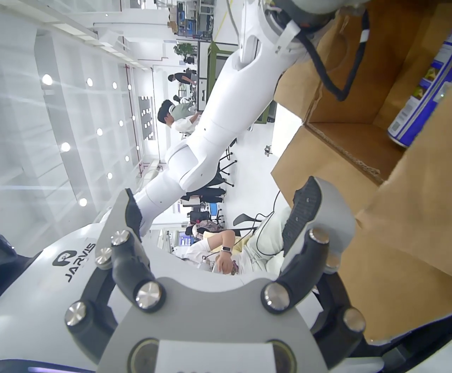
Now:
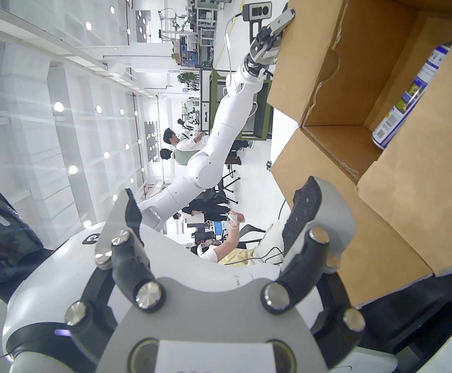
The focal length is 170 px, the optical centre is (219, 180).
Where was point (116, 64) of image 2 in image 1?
[107, 32]
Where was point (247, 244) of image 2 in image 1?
[241, 231]
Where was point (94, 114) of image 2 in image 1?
[85, 88]
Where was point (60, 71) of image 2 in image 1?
[48, 41]
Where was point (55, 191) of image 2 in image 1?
[48, 169]
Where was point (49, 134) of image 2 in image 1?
[39, 109]
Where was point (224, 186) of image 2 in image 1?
[221, 169]
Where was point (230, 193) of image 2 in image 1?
[226, 176]
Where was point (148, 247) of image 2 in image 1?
hidden
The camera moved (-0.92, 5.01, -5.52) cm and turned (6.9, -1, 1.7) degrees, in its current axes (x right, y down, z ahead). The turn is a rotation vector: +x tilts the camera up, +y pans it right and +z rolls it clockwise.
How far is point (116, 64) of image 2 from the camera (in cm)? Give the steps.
Match in image 1: (107, 32)
Lens distortion: too large to triangulate
Depth by eye ~ 510.6 cm
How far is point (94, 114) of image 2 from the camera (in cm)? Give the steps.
Match in image 1: (85, 88)
Lens distortion: too large to triangulate
Depth by eye ~ 486.7 cm
